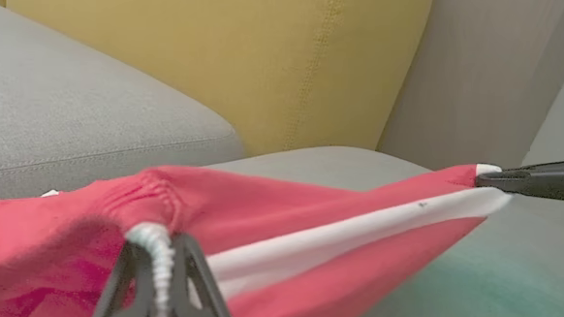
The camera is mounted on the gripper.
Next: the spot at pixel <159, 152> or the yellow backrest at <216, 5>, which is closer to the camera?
The spot at pixel <159, 152> is closest.
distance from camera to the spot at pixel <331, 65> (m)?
It's 0.754 m away.
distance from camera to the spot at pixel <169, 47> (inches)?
Around 34.9 in.
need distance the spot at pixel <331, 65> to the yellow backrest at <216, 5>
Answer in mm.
Roughly 221 mm.
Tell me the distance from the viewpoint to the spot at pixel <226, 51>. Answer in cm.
Roughly 80.8 cm.
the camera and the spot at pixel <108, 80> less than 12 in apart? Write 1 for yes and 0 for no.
0
